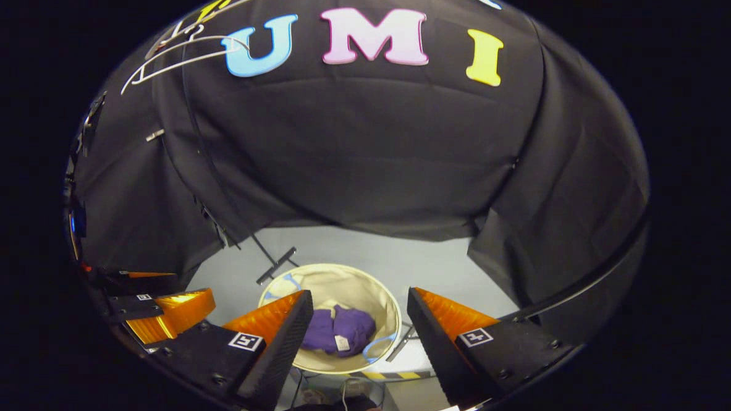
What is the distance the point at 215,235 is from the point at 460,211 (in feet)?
4.981

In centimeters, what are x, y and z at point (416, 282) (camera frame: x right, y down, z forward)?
(25.4, 43.2, 89.1)

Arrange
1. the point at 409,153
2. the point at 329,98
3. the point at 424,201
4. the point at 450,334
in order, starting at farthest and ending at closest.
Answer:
the point at 424,201 → the point at 409,153 → the point at 329,98 → the point at 450,334

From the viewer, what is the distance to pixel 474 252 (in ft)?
3.144

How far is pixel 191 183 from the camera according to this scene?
748mm

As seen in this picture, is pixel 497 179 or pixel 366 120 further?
pixel 497 179

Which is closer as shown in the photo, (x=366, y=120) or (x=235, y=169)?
(x=366, y=120)

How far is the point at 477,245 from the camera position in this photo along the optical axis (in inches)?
37.62

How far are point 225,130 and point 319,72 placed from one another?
1.644 feet

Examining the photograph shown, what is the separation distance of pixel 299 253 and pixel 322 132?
711 millimetres

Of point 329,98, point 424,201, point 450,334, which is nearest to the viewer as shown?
point 450,334

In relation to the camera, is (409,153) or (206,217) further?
(206,217)

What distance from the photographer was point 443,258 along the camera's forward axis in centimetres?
96.9

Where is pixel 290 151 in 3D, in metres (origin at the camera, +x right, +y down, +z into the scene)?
(-0.312, -0.258, 0.754)

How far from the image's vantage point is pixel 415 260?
0.968 m

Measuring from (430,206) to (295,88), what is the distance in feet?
2.729

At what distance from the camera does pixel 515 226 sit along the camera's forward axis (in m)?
0.743

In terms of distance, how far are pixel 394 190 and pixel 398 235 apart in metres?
0.307

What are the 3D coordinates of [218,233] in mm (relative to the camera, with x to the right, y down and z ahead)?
(-985, 213, 1054)

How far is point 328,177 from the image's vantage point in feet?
2.754

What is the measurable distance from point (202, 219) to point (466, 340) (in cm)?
138.1

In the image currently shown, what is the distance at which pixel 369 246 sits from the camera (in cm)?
102.3

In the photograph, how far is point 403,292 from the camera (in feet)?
2.824
